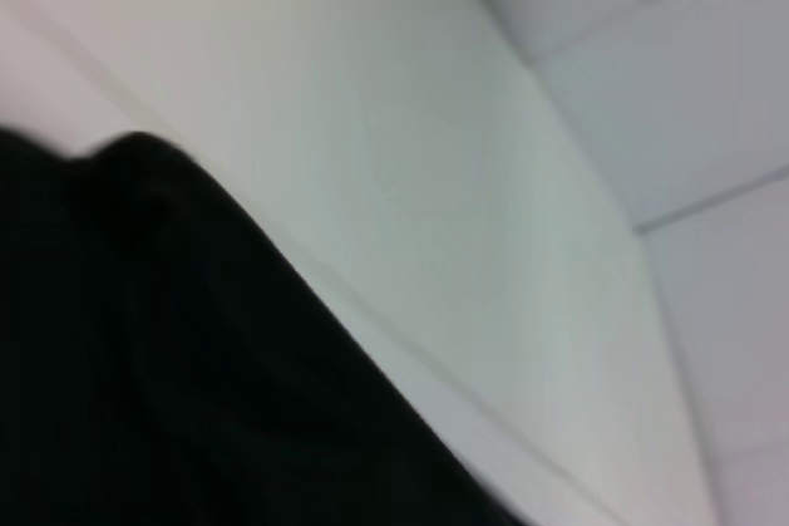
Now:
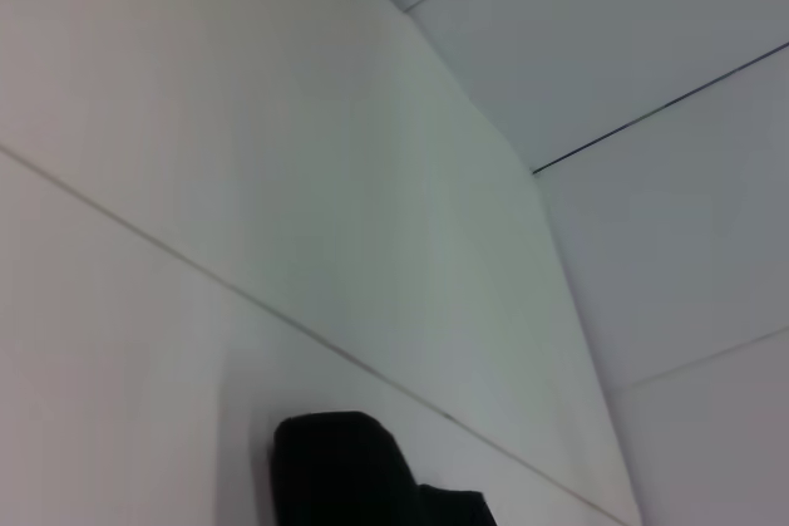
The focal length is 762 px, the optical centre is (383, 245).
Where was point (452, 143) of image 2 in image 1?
[562, 192]
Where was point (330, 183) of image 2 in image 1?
[455, 219]
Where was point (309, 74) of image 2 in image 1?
[436, 112]
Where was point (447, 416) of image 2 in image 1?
[562, 469]
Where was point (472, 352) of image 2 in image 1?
[584, 405]
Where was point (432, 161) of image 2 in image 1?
[544, 207]
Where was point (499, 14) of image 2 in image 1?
[616, 67]
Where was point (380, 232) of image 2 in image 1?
[499, 273]
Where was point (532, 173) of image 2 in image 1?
[636, 230]
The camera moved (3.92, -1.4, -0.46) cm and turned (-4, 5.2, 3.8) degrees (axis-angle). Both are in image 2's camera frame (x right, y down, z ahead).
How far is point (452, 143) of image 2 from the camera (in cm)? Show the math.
In image 1: (562, 192)
Lens distortion: small
With the camera's turn undone = (562, 192) rotated by (4, -5.2, -3.8) degrees = (486, 130)
Parallax in x = 486 − 452 = 34 px
Pixels from centre = 486 − 383 = 103 px
Depth = (focal length × move right − pixels from centre × move ahead) ÷ parallax = (762 × 3.92 − 103 × (-0.46)) ÷ 34 = (2987.04 − (-47.38)) ÷ 34 = 3034.42 ÷ 34 = 89.2 cm
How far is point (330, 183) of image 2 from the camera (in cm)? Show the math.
In image 1: (455, 219)
Lens distortion: small
With the camera's turn undone = (455, 219) rotated by (4, -5.2, -3.8) degrees = (382, 163)
Parallax in x = 382 − 330 = 52 px
Pixels from centre = 382 − 383 = -1 px
Depth = (focal length × move right − pixels from centre × move ahead) ÷ parallax = (762 × 3.92 − (-1) × (-0.46)) ÷ 52 = (2987.04 − 0.46) ÷ 52 = 2986.58 ÷ 52 = 57.4 cm
